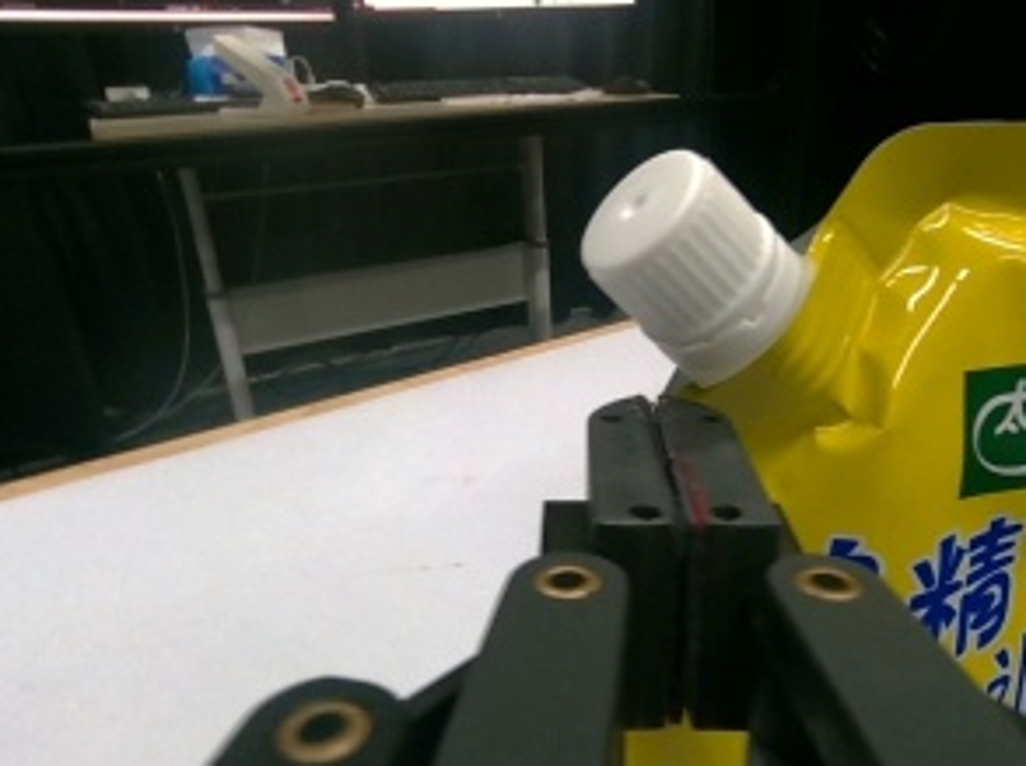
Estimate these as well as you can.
breadth of the white screw cap near (x=688, y=264) ... 2 cm.
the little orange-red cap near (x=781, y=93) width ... Little orange-red cap not found.
